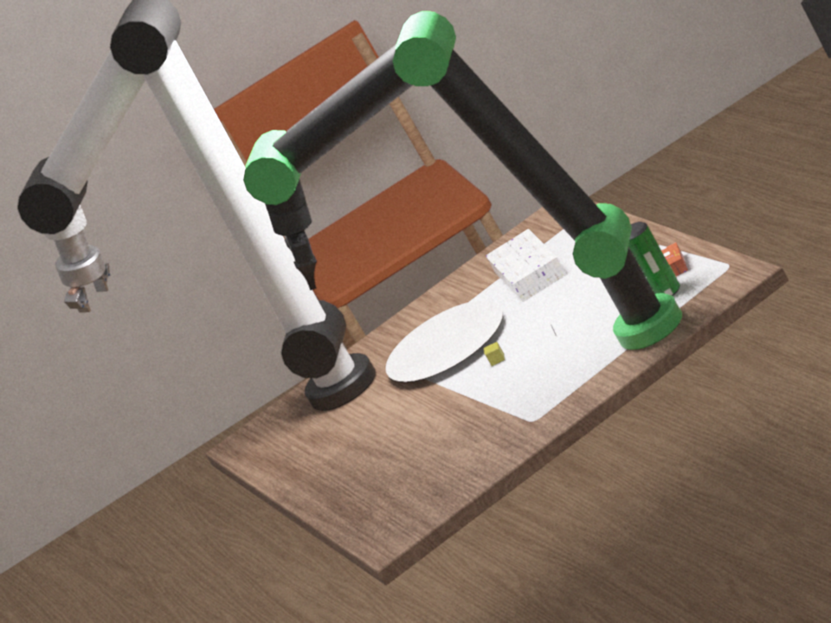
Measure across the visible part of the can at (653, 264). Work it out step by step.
Actual size ≈ 13.6 cm
Opposite edges: (632, 224), (670, 294)
Size in the image = √((670 − 632)² + (294 − 224)²) = 80 px
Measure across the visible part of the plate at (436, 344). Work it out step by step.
Actual size ≈ 23.2 cm
Opposite edges: (387, 374), (500, 307)
Size in the image = √((500 − 387)² + (374 − 307)²) = 131 px
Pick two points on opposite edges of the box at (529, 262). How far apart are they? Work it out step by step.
Actual size ≈ 9.9 cm
Opposite edges: (503, 279), (549, 250)
Size in the image = √((549 − 503)² + (279 − 250)²) = 54 px
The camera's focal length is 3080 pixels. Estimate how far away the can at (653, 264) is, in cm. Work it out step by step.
Depth = focal length × actual size / size in the image = 3080 × 13.6 / 80 = 523.6 cm
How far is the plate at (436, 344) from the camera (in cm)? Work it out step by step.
Depth = focal length × actual size / size in the image = 3080 × 23.2 / 131 = 545.5 cm
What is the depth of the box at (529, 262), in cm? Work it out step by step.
Depth = focal length × actual size / size in the image = 3080 × 9.9 / 54 = 564.7 cm
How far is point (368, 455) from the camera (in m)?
5.26
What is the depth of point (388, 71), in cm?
492.3
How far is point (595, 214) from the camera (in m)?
5.01
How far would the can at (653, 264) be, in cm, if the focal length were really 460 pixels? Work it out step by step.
Depth = focal length × actual size / size in the image = 460 × 13.6 / 80 = 78.2 cm
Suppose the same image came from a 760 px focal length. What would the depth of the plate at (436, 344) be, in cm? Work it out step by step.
Depth = focal length × actual size / size in the image = 760 × 23.2 / 131 = 134.6 cm
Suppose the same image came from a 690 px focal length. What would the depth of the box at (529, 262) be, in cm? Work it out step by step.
Depth = focal length × actual size / size in the image = 690 × 9.9 / 54 = 126.5 cm
